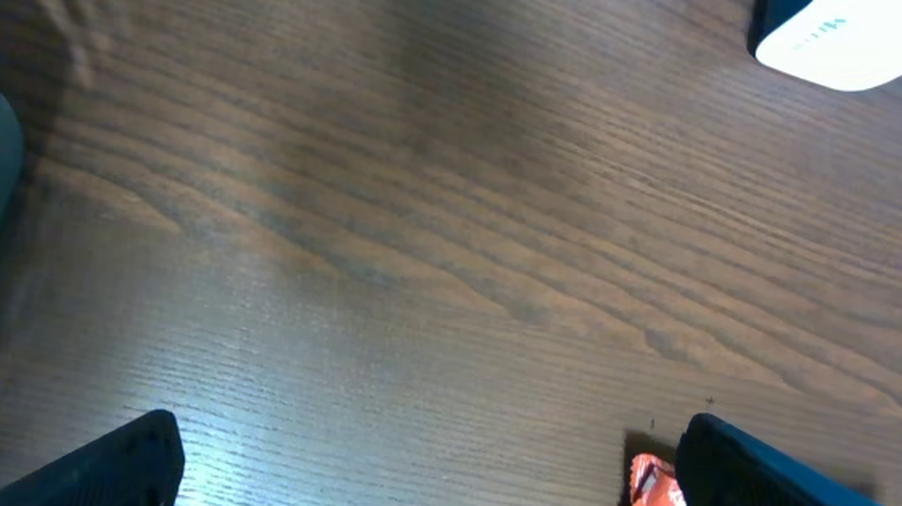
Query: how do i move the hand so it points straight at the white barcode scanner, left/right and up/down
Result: right by 21.9cm; up by 6.6cm
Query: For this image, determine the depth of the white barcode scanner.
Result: 27.0cm
